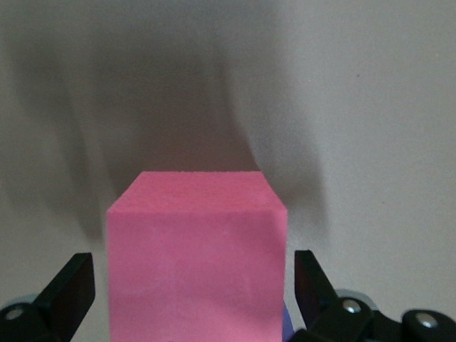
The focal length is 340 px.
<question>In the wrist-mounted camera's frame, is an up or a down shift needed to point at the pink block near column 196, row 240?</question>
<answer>up</answer>
